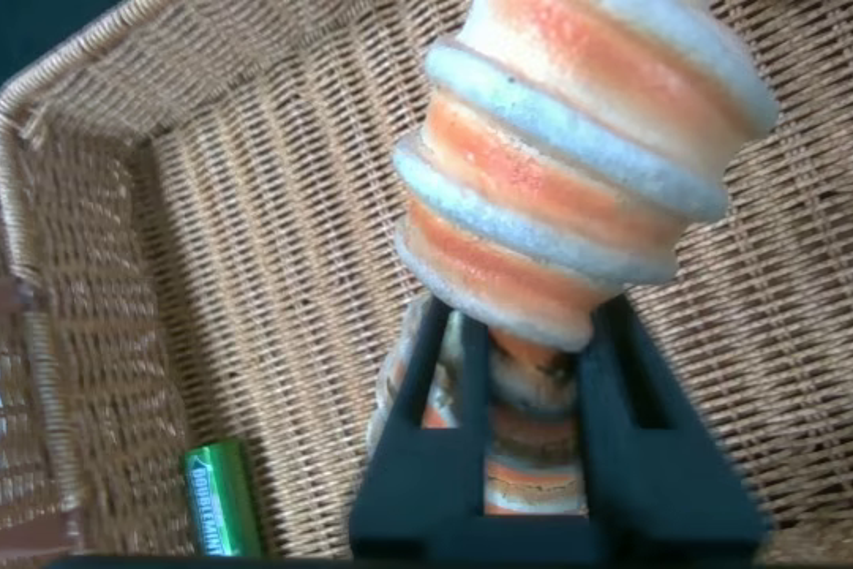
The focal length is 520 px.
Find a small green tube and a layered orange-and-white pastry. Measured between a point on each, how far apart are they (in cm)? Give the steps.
Small green tube: pixel (220, 493), depth ≈ 24.7 cm
Layered orange-and-white pastry: pixel (575, 174), depth ≈ 7.6 cm
Difference across the image ≈ 18.3 cm
Depth difference = 24.7 - 7.6 = 17.1 cm
Total distance = √(difference across the image² + depth difference²) = √(18.3² + 17.1²) = 25.0 cm
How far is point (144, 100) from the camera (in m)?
0.269
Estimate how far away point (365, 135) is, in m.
0.257
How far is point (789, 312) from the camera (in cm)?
19.8
